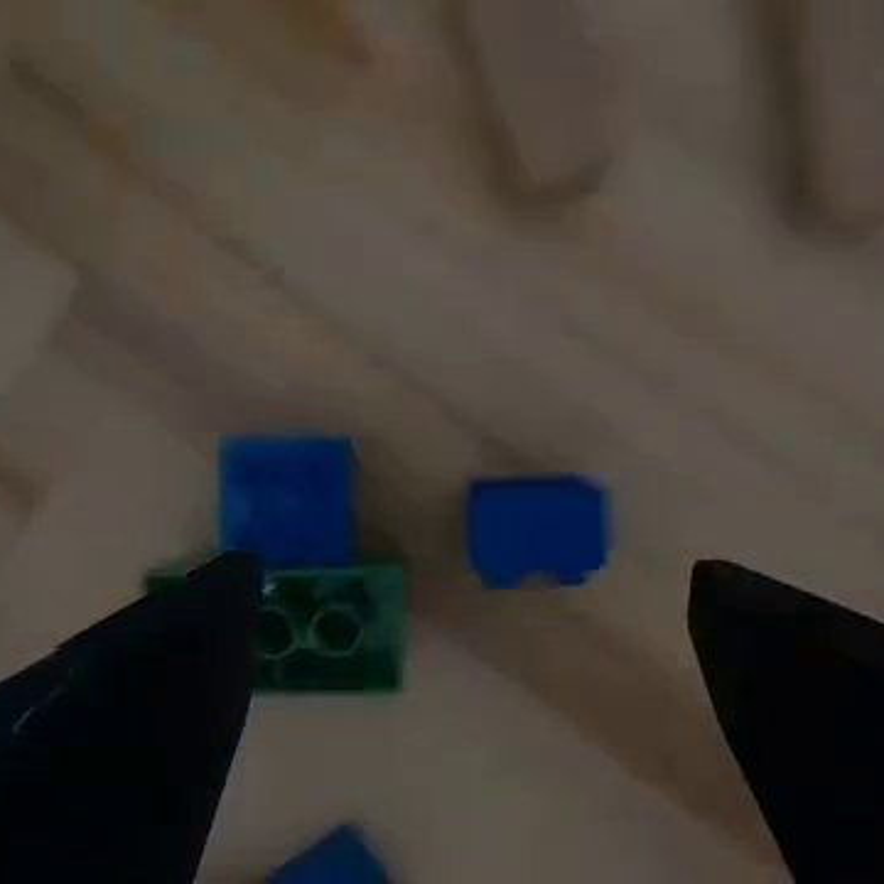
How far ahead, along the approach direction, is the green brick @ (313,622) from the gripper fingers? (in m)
0.075 metres

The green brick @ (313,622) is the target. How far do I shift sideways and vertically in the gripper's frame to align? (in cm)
left 3.5 centimetres, then down 5.6 centimetres

